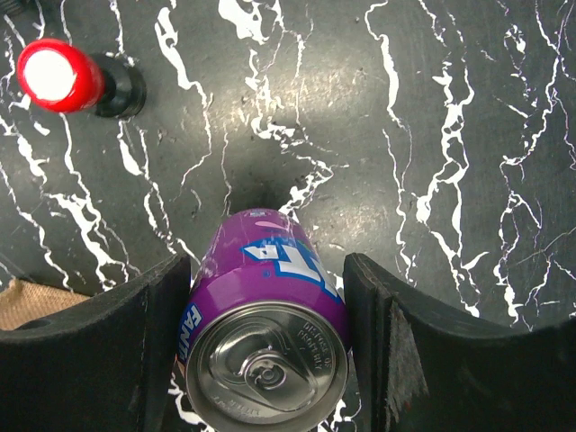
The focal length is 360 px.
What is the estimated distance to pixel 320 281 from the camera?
0.12m

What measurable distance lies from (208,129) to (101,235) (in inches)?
4.64

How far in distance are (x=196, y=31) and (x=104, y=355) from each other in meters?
0.23

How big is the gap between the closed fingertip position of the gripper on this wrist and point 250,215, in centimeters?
4.3

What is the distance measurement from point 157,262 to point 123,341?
0.21 m

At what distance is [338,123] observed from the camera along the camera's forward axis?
25.6cm

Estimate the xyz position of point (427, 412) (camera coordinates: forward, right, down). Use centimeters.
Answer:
(7.1, 2.8, 3.9)

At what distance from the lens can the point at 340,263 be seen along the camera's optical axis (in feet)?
0.93

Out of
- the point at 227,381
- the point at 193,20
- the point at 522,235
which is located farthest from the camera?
the point at 522,235

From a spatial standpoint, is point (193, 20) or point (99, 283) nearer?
point (193, 20)

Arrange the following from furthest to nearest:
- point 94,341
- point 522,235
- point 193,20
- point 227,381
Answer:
point 522,235 → point 193,20 → point 227,381 → point 94,341

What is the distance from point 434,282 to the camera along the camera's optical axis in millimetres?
290

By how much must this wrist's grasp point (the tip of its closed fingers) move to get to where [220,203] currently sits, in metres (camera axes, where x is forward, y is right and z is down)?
(0.119, -0.044, -0.028)

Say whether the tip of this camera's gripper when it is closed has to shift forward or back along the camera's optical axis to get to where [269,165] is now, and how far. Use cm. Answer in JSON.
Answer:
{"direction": "forward", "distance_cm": 11.3}

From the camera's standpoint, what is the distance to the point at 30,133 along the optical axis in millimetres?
251

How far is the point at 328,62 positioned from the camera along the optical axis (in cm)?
24.4

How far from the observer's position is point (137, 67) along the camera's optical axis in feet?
0.79

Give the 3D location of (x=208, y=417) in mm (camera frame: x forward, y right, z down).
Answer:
(115, -26, 65)

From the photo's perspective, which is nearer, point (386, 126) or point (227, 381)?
point (227, 381)

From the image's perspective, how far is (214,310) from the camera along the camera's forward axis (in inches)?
4.36

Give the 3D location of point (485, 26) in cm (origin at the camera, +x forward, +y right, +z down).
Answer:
(24.1, 13.6, -13.3)

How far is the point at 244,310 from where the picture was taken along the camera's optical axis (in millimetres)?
109

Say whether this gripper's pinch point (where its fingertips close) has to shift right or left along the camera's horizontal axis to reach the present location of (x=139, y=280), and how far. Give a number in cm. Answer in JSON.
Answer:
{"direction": "left", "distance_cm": 3.7}

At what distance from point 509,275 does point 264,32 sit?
27.0cm

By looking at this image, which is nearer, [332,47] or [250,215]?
[250,215]

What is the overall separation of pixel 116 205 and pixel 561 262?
35.9 cm
